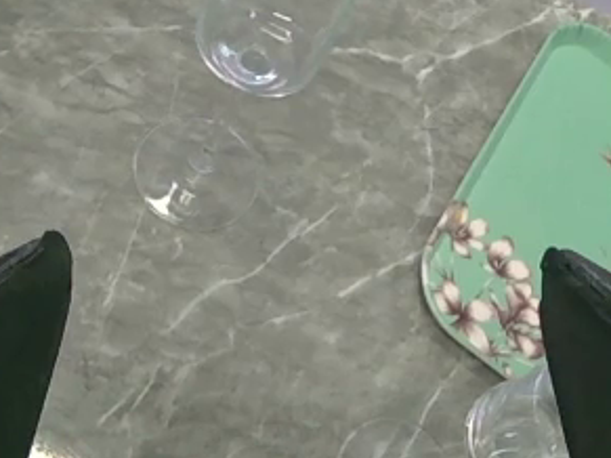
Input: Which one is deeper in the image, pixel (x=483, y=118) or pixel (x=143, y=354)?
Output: Pixel (x=483, y=118) is the farther one.
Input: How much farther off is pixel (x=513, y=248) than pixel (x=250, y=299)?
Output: It's 7.1 cm deeper.
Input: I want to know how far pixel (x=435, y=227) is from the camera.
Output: Looks like 51.8 cm.
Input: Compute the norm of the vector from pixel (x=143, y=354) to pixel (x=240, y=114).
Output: About 16.0 cm, straight-line.
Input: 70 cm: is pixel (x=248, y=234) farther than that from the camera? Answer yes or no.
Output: No.
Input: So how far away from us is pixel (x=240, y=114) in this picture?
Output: Roughly 50.7 cm.
